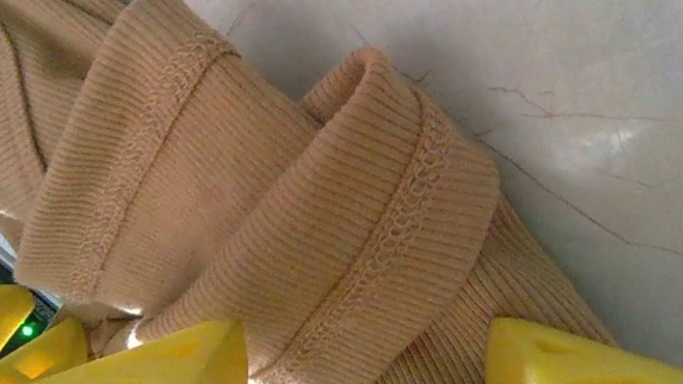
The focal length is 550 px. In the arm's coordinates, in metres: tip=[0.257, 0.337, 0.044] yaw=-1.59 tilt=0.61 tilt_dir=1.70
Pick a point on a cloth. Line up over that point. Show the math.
Cloth: at (163, 194)
Where the gripper would land: (364, 348)
Error right in the image: about -0.043 m
Error up in the image: about 0.016 m
Image right, in the arm's axes = (cos(yaw), sin(yaw)) = (cos(-1.59), sin(-1.59)) = (-0.019, -1.000)
Image up, in the arm's axes = (-sin(yaw), cos(yaw)) = (1.000, -0.019)
Move = error right * image right + error up * image up = -0.043 * (-0.019, -1.000) + 0.016 * (1.000, -0.019) = (0.017, 0.043) m
Goal = tip + move = (0.257, 0.337) + (0.017, 0.043) = (0.274, 0.380) m
Length of the move = sqrt(0.017^2 + 0.043^2) = 0.046 m
Lined up before the move (within 0.02 m)? 0.046 >= 0.02, so no
